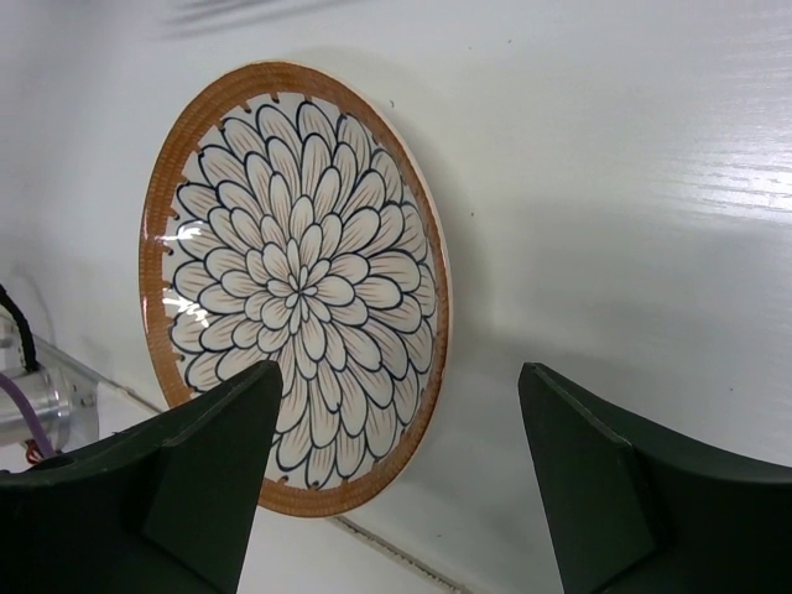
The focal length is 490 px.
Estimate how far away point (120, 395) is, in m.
0.362
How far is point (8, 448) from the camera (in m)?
0.516
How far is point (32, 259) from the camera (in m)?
0.455
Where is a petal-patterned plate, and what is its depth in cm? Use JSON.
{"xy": [292, 250], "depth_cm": 24.0}
